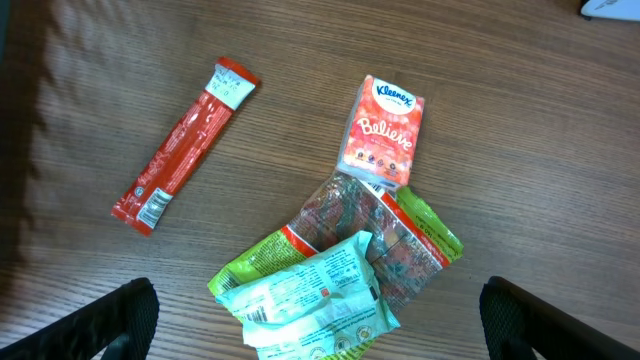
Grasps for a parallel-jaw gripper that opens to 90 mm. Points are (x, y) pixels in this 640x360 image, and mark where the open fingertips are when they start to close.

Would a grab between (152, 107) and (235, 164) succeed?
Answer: Yes

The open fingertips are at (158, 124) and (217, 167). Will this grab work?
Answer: Yes

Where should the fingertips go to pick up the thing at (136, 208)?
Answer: [[158, 126], [215, 167]]

